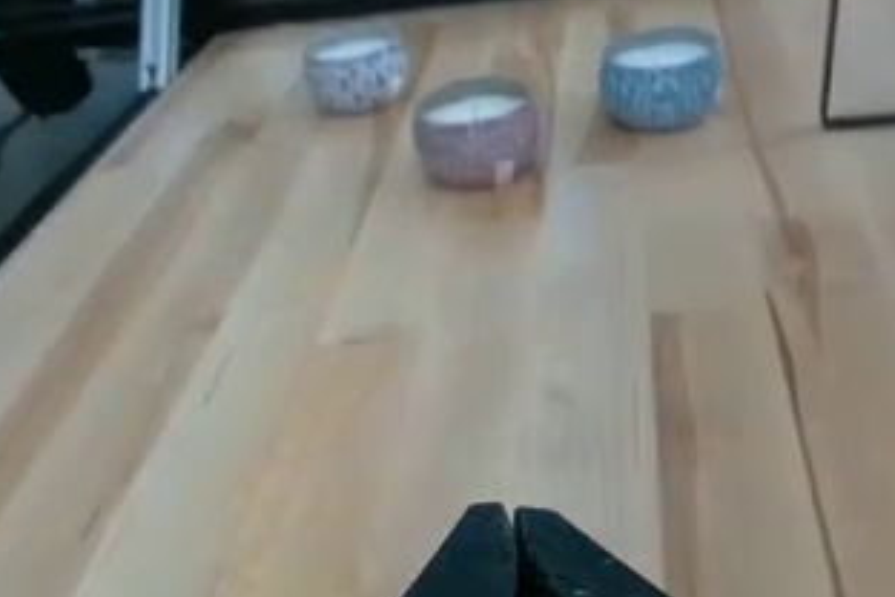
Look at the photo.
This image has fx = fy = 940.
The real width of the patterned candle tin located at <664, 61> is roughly 0.059 metres.
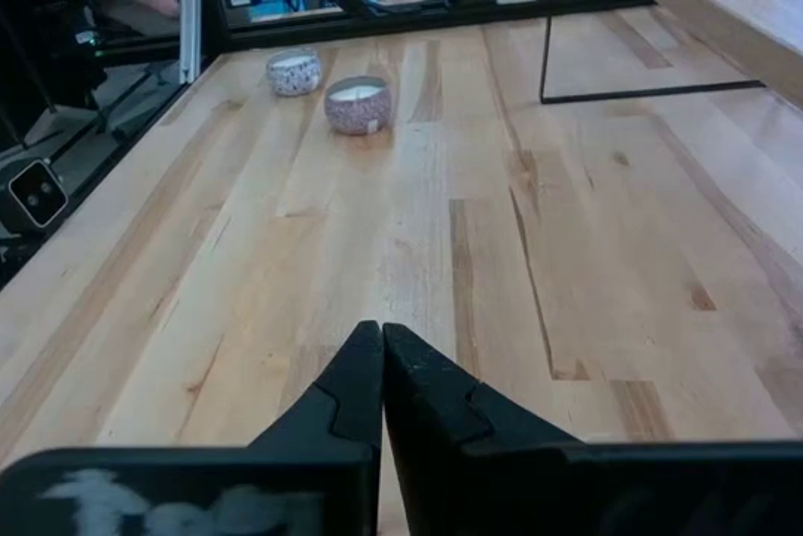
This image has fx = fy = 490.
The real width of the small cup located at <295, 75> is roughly 0.060 metres.
